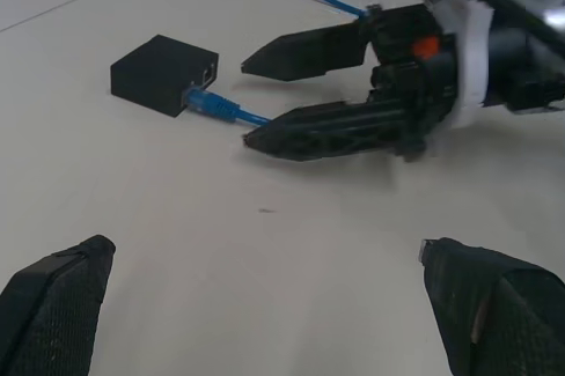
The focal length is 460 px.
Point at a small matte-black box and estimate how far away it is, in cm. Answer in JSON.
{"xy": [155, 74], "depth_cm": 25.7}
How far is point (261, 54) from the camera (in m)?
0.279
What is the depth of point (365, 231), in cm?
21.1
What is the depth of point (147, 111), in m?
0.258
